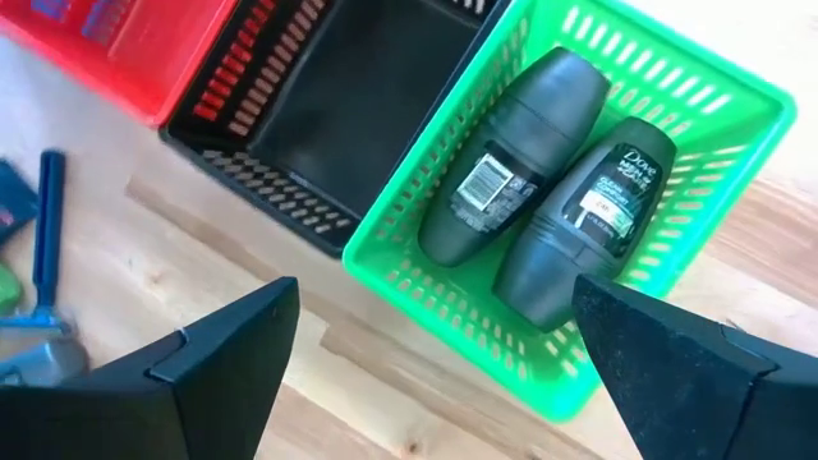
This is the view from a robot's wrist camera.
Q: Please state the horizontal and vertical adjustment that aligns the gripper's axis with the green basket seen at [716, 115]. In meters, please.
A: right by 0.12, then up by 0.04
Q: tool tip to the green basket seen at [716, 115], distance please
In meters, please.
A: 0.15
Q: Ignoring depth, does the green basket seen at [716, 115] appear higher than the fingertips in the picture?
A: yes
